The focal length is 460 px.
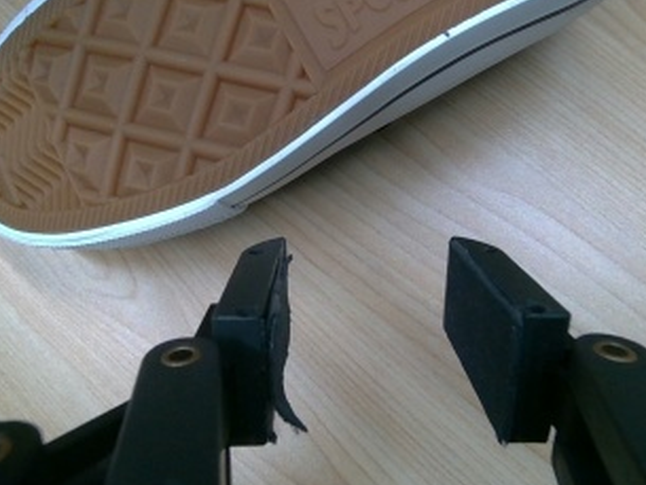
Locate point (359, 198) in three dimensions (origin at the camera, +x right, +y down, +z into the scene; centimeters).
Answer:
(1.5, -1.8, 18.4)

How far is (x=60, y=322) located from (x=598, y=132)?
22.8cm

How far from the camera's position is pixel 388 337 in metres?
0.171

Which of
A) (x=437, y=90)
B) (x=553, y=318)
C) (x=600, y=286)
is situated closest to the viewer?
(x=553, y=318)

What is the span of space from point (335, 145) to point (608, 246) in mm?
114

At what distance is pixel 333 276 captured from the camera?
0.178 m

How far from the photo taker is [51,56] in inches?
5.96

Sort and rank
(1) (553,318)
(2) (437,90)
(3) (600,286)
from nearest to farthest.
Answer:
1. (1) (553,318)
2. (2) (437,90)
3. (3) (600,286)

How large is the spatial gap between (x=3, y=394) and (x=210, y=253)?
0.311 ft

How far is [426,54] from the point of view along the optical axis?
0.127 meters

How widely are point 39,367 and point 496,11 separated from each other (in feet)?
0.654

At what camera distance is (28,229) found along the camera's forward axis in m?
0.154

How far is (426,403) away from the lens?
16.5 cm

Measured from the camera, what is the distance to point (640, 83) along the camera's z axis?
18.7 centimetres

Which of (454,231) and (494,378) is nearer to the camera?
(494,378)

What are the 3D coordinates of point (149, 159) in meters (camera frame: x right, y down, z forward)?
(-0.053, -0.025, 0.141)

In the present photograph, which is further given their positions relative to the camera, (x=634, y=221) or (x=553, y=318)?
(x=634, y=221)

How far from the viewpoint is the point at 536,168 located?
0.182 metres

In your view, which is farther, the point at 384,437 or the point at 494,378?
the point at 384,437

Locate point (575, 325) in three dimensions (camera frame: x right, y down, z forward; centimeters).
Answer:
(9.3, 3.1, 16.8)

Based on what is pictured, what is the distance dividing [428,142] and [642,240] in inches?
3.53

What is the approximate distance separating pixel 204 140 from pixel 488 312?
0.095 metres

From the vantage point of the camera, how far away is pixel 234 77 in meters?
0.137
